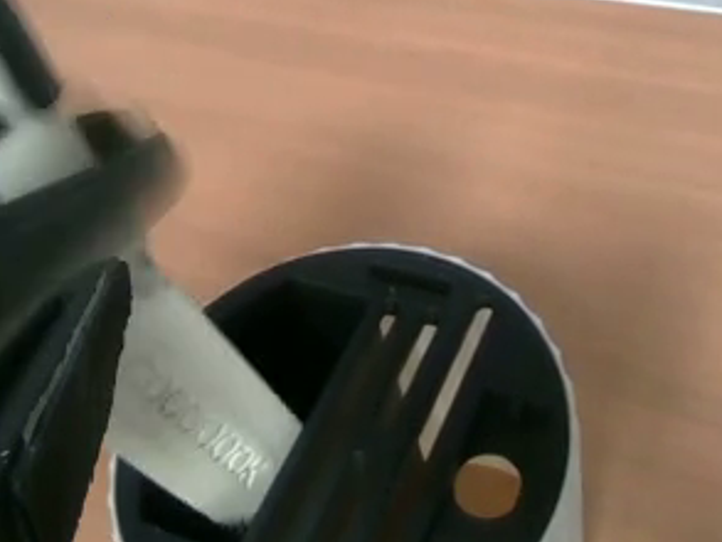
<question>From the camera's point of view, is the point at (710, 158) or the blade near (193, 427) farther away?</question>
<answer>Depth comparison of the blade near (193, 427) and the point at (710, 158): the farther is the point at (710, 158).</answer>
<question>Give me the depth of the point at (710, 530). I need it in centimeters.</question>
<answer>The depth of the point at (710, 530) is 40.8 centimetres.</answer>
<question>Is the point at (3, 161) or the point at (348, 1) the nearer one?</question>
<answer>In the comparison between the point at (3, 161) and the point at (348, 1), the closer to the camera is the point at (3, 161).</answer>
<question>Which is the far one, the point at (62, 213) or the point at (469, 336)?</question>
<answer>Comparing how far the point at (62, 213) and the point at (469, 336) are from the camera, the farther is the point at (469, 336).</answer>
